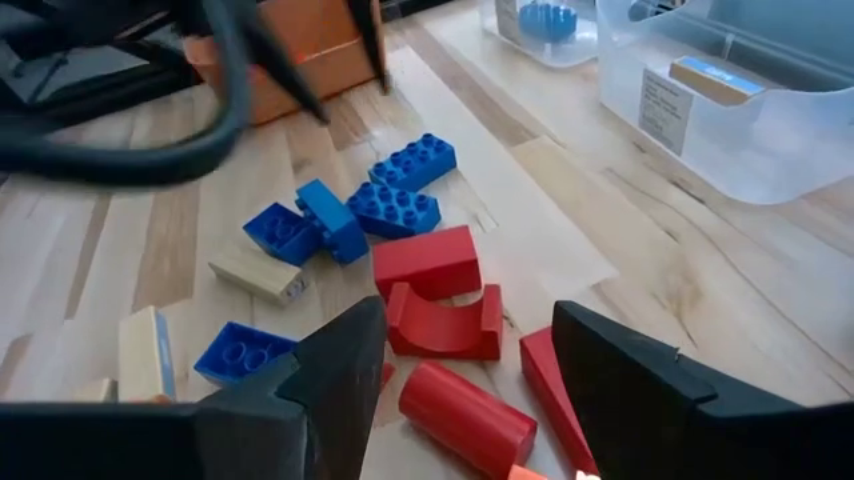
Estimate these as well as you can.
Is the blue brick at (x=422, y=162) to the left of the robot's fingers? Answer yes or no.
Yes.
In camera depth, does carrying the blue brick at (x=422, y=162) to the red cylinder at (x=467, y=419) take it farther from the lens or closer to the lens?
Closer.
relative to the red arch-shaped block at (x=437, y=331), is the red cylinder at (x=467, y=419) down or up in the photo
Down.
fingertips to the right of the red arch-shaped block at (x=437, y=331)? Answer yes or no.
Yes.
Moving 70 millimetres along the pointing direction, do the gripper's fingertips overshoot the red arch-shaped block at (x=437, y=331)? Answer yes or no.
No.
